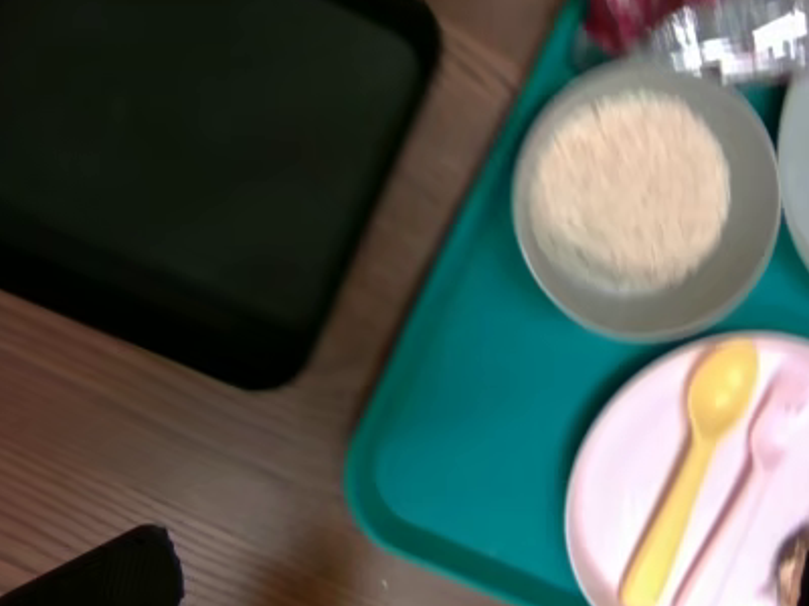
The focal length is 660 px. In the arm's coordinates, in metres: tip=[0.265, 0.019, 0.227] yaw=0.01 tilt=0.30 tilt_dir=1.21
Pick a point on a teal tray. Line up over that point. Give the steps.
Teal tray: pixel (500, 378)
Where the gripper would land: (435, 313)
Gap right in the picture ≈ 0.034 m
Gap up in the picture ≈ -0.034 m
Picture right, in the arm's axes = (cos(yaw), sin(yaw)) = (cos(0.01), sin(0.01)) = (1.000, 0.010)
Picture up, in the arm's axes = (-sin(yaw), cos(yaw)) = (-0.010, 1.000)
Move = gap right * picture right + gap up * picture up = 0.034 * (1.000, 0.010) + (-0.034) * (-0.010, 1.000) = (0.034, -0.034) m
Target = tip + move = (0.265, 0.019) + (0.034, -0.034) = (0.299, -0.015) m
Distance to move = sqrt(0.034^2 + (-0.034)^2) = 0.048 m
Lined up before moving (within 0.02 m)? 0.048 >= 0.02, so no
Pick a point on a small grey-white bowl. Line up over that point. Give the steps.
Small grey-white bowl: pixel (662, 316)
Where the gripper would land: (435, 313)
Gap right in the picture ≈ 0.111 m
Gap up in the picture ≈ 0.001 m
Picture right, in the arm's axes = (cos(yaw), sin(yaw)) = (cos(0.01), sin(0.01)) = (1.000, 0.010)
Picture up, in the arm's axes = (-sin(yaw), cos(yaw)) = (-0.010, 1.000)
Move = gap right * picture right + gap up * picture up = 0.111 * (1.000, 0.010) + 0.001 * (-0.010, 1.000) = (0.111, 0.002) m
Target = tip + move = (0.265, 0.019) + (0.111, 0.002) = (0.376, 0.021) m
Distance to move = sqrt(0.111^2 + 0.002^2) = 0.111 m
Lined up before moving (within 0.02 m)? 0.111 >= 0.02, so no
